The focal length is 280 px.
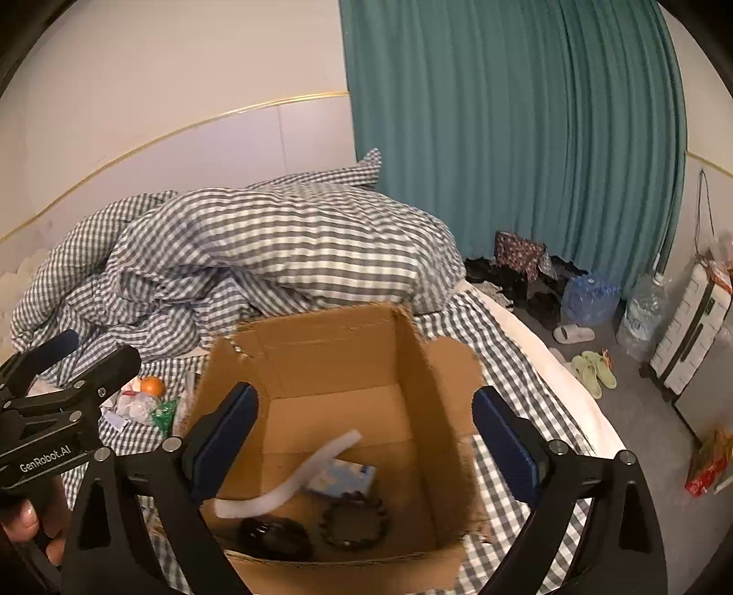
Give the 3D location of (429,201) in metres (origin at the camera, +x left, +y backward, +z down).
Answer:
(-0.353, -1.502, -0.598)

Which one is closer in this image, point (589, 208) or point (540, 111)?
point (540, 111)

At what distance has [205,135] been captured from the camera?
0.98m

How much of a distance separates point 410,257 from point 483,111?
1.51 m

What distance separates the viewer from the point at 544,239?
1.82m

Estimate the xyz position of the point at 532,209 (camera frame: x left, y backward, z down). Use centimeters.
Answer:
(-118.0, -168.7, -69.8)

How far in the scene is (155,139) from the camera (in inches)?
35.43

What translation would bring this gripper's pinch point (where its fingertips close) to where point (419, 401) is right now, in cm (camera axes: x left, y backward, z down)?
(-5.9, -17.6, 7.1)

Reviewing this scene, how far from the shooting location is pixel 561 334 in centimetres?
126.2

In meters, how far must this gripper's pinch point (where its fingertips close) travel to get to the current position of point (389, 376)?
0.30

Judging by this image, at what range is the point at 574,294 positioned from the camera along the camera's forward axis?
1322 mm

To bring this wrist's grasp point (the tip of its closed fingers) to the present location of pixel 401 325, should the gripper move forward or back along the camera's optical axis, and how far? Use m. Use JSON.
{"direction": "forward", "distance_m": 0.216}

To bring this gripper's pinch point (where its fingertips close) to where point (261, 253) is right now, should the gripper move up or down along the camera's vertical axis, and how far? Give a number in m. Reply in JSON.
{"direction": "up", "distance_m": 0.109}

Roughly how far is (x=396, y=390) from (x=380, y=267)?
0.616ft

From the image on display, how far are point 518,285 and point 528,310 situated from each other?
16.8cm

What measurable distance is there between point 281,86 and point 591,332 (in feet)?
6.69

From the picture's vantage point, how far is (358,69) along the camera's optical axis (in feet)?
3.29

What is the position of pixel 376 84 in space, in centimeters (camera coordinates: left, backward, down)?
(-5.0, -107.5, -109.1)

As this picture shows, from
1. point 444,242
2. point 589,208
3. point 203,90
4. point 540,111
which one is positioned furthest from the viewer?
point 589,208

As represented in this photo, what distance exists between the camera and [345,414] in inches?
15.35

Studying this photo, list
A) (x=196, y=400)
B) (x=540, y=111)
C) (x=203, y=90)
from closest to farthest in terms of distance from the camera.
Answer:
(x=196, y=400) < (x=203, y=90) < (x=540, y=111)

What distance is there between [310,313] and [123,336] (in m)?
0.55

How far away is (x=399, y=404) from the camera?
0.39 meters

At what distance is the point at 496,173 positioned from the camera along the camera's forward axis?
1.50 m

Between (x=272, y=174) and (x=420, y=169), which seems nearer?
(x=272, y=174)

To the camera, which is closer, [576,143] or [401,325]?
[401,325]

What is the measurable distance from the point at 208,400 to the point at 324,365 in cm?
17.3
